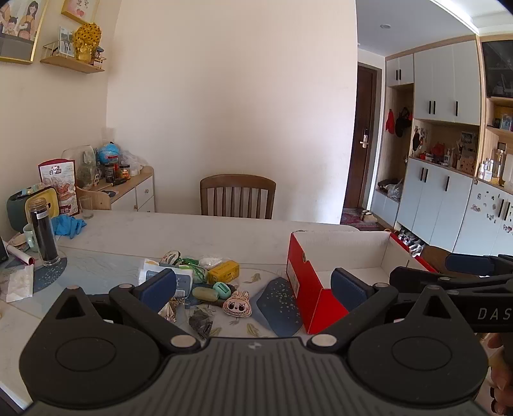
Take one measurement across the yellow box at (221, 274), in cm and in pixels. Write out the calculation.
True size ≈ 7.9 cm
Edges: (208, 281), (239, 265)
Apparent size = sqrt((239 - 208)^2 + (281 - 265)^2) = 35 px
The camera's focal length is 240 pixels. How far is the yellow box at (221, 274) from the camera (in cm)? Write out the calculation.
Distance = focal length * true size / apparent size = 240 * 7.9 / 35 = 54.2 cm
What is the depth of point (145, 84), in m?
1.244
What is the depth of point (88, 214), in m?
0.777
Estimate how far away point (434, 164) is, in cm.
188.9
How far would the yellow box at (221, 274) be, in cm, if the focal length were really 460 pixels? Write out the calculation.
Distance = focal length * true size / apparent size = 460 * 7.9 / 35 = 103.8 cm
